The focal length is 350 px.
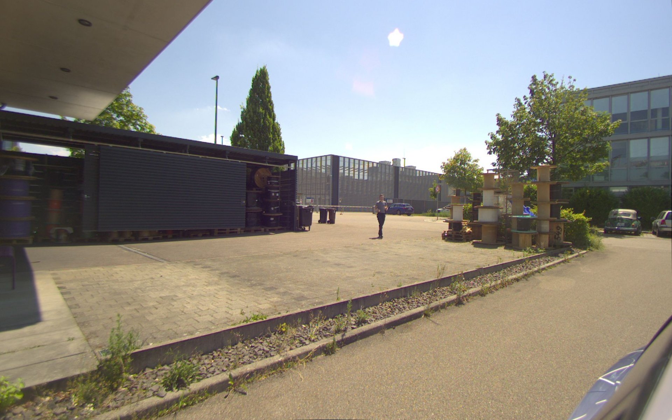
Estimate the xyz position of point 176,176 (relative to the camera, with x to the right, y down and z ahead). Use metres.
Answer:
(-5.80, -1.05, 13.01)

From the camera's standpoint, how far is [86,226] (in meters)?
11.2

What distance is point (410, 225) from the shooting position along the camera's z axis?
21.6m

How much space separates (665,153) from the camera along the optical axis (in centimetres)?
2636

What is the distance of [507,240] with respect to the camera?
44.1 feet

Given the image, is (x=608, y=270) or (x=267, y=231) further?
(x=267, y=231)

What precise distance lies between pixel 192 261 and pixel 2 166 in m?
7.43

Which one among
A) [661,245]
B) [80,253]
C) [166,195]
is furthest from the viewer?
[661,245]

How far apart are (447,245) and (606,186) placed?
2162 centimetres

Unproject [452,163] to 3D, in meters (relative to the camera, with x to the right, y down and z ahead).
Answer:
(11.75, -3.98, 33.77)

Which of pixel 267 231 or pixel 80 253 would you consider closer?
pixel 80 253

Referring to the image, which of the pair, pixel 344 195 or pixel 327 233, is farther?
pixel 344 195

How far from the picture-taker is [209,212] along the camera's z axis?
1388 cm

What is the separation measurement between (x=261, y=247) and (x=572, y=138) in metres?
25.0

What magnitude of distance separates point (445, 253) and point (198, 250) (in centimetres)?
683

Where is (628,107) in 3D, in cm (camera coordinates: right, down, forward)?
(2378, -756, 2784)

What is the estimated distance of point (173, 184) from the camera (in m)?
13.0

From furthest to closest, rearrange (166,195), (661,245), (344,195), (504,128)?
1. (344,195)
2. (504,128)
3. (661,245)
4. (166,195)

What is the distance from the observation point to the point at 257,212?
16.0 metres

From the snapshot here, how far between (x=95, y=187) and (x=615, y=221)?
26148mm

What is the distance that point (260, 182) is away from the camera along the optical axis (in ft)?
56.9

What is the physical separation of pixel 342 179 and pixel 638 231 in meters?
40.5

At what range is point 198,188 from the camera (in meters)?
13.6
